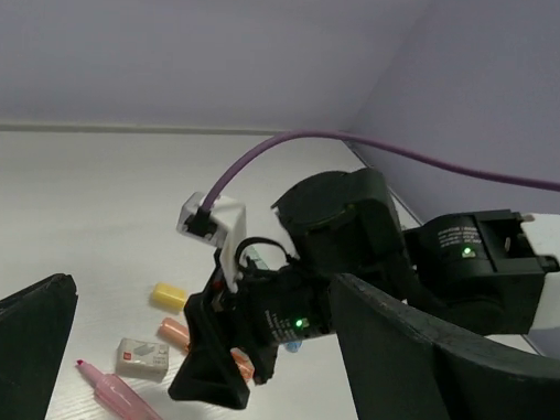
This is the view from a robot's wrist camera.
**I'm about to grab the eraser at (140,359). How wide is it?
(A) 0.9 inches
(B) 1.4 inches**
(B) 1.4 inches

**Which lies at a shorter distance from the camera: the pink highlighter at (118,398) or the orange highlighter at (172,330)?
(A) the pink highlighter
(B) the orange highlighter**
(A) the pink highlighter

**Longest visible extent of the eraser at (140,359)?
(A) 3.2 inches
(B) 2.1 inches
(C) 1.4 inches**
(B) 2.1 inches

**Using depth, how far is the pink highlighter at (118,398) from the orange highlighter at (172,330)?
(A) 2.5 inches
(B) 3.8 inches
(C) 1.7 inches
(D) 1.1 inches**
(B) 3.8 inches

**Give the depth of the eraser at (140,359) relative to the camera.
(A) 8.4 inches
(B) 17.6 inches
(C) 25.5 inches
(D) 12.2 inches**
(B) 17.6 inches

